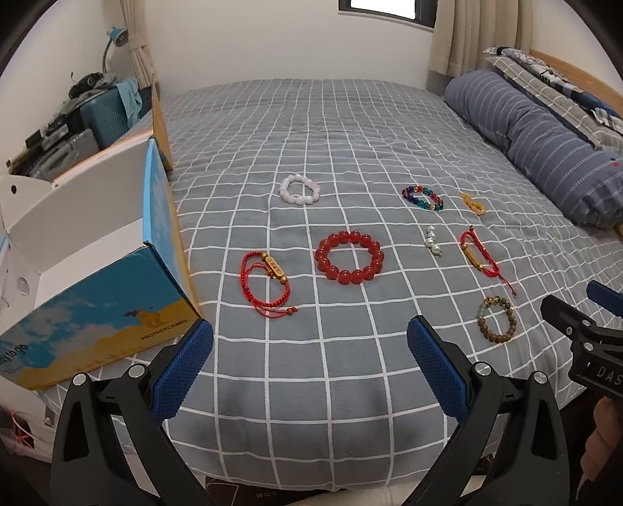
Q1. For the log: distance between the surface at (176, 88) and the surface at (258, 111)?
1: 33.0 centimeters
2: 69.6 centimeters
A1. 2: 69.6 centimeters

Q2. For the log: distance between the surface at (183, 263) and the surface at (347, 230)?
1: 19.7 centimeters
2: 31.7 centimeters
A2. 1: 19.7 centimeters

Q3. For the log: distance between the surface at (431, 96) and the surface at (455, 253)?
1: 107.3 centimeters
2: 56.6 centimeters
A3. 1: 107.3 centimeters

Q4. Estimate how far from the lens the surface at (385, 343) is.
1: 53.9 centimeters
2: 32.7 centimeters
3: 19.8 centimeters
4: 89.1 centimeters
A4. 3: 19.8 centimeters

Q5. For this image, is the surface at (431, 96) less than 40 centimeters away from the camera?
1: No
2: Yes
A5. 1: No

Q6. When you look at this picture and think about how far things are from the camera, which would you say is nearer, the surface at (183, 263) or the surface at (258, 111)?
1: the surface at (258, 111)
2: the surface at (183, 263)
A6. 2: the surface at (183, 263)

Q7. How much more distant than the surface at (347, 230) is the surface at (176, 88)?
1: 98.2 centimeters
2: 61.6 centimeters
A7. 2: 61.6 centimeters

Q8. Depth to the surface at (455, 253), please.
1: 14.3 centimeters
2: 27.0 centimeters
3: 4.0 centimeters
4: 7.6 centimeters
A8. 2: 27.0 centimeters

